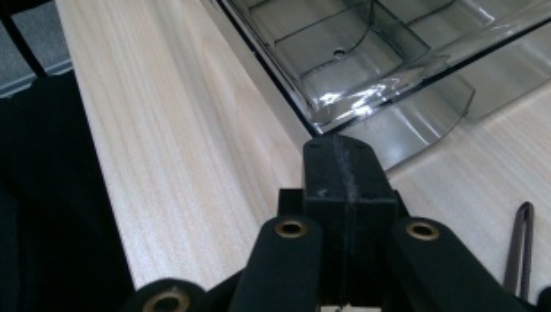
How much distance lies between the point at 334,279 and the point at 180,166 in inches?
4.05

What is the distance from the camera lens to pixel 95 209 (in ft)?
0.81

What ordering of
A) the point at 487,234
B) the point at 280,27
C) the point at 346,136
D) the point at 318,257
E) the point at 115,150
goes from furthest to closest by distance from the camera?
1. the point at 280,27
2. the point at 115,150
3. the point at 487,234
4. the point at 346,136
5. the point at 318,257

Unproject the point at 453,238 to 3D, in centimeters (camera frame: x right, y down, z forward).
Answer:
(3.1, 1.4, 6.7)

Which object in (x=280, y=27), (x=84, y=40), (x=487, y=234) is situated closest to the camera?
(x=487, y=234)

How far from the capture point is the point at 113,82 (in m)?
0.20

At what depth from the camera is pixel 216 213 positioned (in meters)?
0.15

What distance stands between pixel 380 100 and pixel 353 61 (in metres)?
0.07

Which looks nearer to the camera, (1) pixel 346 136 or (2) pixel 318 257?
(2) pixel 318 257

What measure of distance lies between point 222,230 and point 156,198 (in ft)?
0.10

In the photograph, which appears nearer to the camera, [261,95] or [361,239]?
[361,239]

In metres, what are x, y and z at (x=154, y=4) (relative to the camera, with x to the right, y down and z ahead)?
(-0.071, -0.089, 0.226)

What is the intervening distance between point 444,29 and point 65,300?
0.791ft

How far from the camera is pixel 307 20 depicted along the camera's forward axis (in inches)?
7.70

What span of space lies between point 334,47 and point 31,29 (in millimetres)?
1430

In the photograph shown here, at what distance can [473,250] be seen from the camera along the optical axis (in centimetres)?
12.7

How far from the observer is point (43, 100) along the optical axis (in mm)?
287

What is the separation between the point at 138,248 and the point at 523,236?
13.6cm

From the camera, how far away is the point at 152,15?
8.68 inches

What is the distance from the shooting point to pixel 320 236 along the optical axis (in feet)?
0.22

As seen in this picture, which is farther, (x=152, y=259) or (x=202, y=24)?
(x=202, y=24)

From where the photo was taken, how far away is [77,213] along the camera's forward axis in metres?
0.25

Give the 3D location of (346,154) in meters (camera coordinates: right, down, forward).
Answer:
(0.017, 0.000, 0.091)
